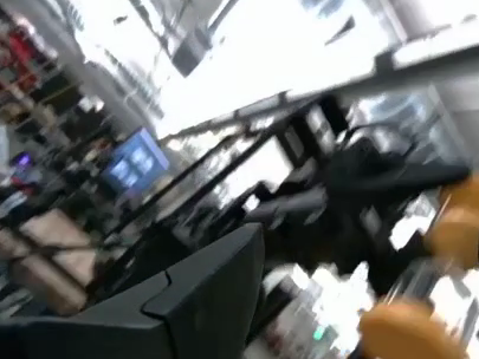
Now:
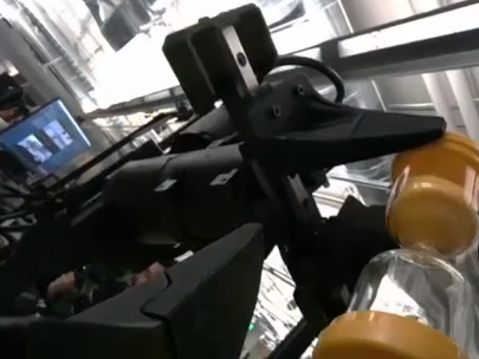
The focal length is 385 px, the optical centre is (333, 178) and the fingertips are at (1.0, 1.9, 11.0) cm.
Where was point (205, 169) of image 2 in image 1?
[300, 212]
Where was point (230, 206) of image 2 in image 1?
[320, 237]
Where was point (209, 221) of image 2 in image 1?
[309, 248]
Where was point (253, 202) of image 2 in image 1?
[338, 233]
